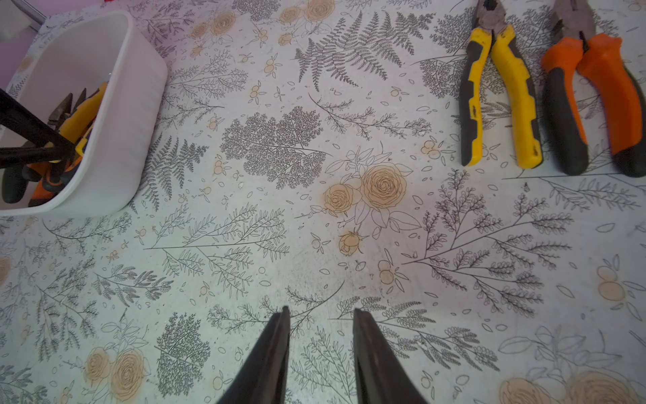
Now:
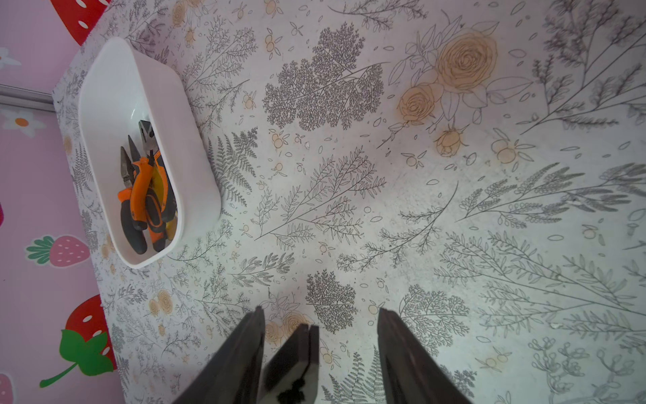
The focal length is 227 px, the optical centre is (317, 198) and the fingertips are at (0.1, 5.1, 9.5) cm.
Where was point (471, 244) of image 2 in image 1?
[333, 349]
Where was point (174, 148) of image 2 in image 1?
[114, 122]
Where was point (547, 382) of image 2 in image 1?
out of view
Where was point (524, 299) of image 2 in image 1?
out of view
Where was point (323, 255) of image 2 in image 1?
[200, 297]
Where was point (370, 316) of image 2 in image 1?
[211, 390]
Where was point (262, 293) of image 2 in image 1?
[115, 312]
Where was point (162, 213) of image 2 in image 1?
[66, 173]
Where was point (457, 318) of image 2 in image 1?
out of view
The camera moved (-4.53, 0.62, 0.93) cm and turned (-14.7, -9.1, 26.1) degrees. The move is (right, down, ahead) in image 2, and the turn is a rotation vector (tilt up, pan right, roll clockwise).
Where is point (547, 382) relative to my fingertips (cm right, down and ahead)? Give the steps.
Match in image 1: out of view, so can't triangulate
Estimated depth ≈ 16.8 cm
Right of the camera ≈ 17.0 cm
Down from the camera ≈ 12.8 cm
From the fingertips = (right, down, depth) - fingertips = (17.0, 12.8, 16.8) - (0.1, 5.1, 9.5) = (16.9, 7.7, 7.3) cm
Between the fingers? no
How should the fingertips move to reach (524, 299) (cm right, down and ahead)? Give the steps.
Match in image 1: out of view, so can't triangulate
Estimated depth ≈ 16.9 cm
Right of the camera ≈ 15.4 cm
Down from the camera ≈ 7.1 cm
From the fingertips = (right, down, depth) - fingertips = (15.4, 7.1, 16.9) - (0.1, 5.1, 9.5) = (15.3, 2.0, 7.4) cm
Between the fingers? no
